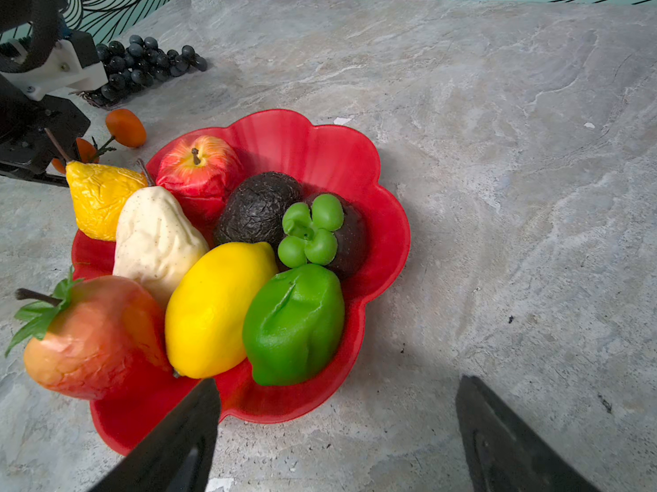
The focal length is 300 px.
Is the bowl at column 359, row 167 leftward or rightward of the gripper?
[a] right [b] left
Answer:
a
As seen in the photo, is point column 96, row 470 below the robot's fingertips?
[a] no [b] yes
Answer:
b
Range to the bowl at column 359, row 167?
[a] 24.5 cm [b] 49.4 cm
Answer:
a
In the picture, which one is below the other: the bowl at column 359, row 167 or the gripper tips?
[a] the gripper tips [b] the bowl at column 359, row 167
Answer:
a
